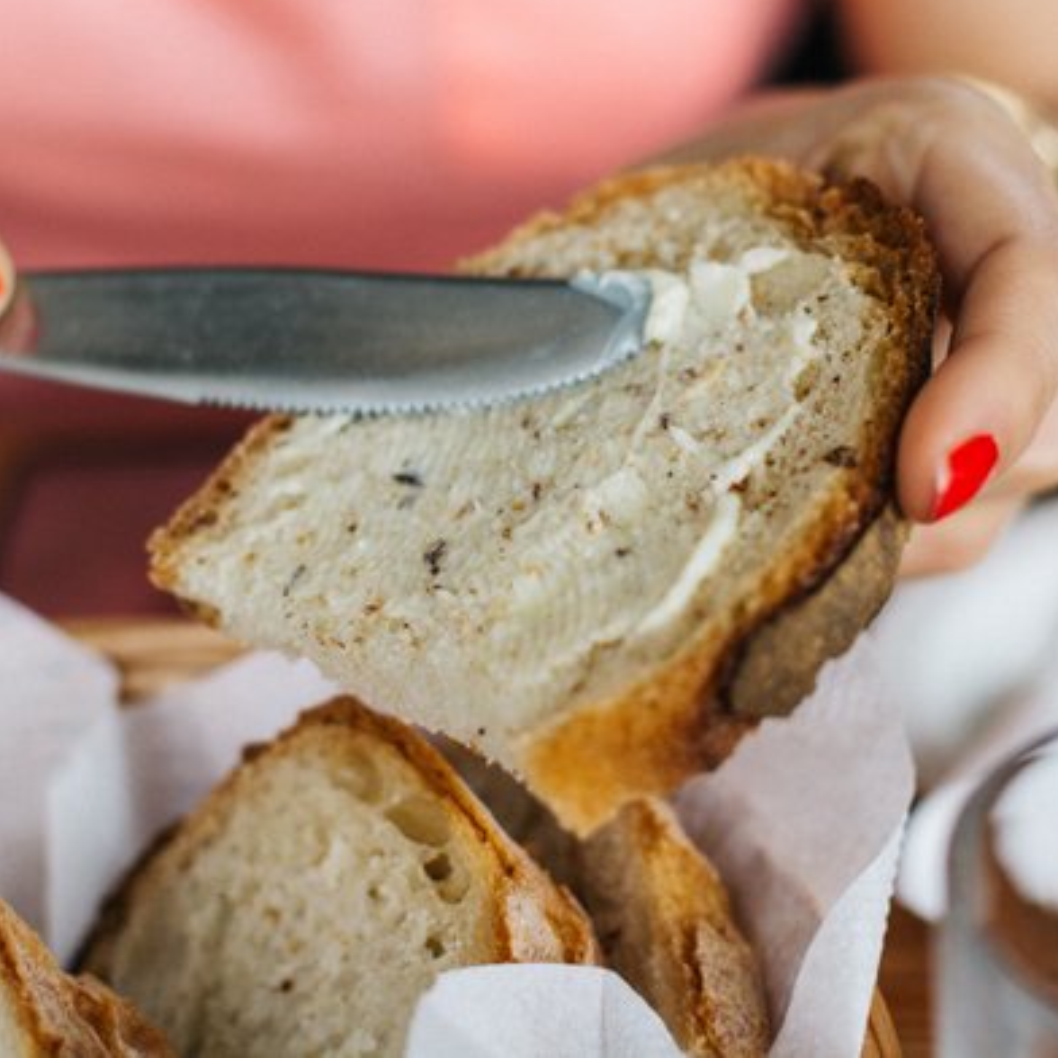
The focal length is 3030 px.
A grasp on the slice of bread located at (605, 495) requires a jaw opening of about 3.4 inches.
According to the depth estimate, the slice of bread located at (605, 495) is 14.2 inches from the camera.
